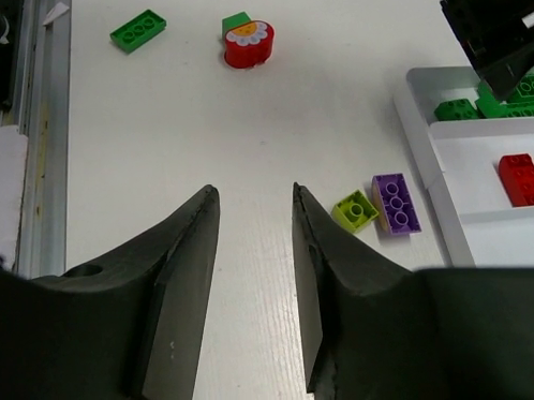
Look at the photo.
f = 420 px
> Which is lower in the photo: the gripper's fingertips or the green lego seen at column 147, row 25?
The gripper's fingertips.
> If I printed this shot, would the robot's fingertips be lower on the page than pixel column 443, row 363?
Nope.
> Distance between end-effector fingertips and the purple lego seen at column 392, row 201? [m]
0.31 m.
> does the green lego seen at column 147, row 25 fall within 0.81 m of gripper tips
Yep.
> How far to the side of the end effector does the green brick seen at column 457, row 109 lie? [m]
Right by 0.22 m.
